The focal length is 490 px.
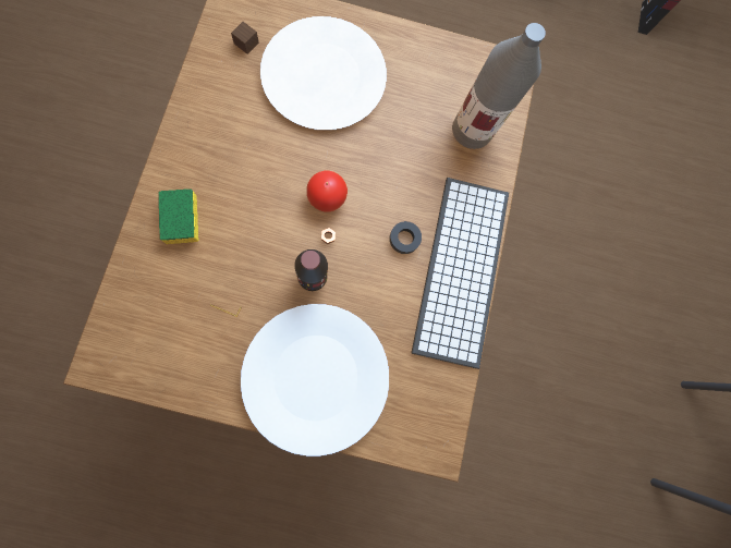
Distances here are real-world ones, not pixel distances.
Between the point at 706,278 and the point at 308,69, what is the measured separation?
1816 millimetres

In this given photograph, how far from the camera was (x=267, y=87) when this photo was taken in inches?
38.59

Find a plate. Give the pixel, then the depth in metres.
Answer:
(323, 73), 1.009 metres

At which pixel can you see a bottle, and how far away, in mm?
(312,269), 785 mm

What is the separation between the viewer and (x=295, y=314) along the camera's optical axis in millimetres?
900

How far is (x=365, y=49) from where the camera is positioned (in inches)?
40.07

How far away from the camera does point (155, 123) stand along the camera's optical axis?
1.882 metres

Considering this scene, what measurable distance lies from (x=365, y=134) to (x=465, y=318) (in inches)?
16.59

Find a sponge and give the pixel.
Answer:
(178, 216)

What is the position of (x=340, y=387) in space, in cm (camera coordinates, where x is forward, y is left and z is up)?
(90.1, 4.6, -20.7)

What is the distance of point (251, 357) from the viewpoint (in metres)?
0.880

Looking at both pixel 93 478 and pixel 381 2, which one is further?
pixel 381 2

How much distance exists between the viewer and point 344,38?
102.1 cm

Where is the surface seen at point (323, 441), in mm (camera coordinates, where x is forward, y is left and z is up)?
(869, 75, -295)

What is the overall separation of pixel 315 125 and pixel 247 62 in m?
0.203

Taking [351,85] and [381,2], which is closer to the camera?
[351,85]

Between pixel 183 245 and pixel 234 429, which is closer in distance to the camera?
pixel 183 245

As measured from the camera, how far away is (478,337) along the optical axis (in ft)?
3.037

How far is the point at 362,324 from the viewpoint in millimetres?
904

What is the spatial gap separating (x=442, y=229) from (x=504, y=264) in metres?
1.023
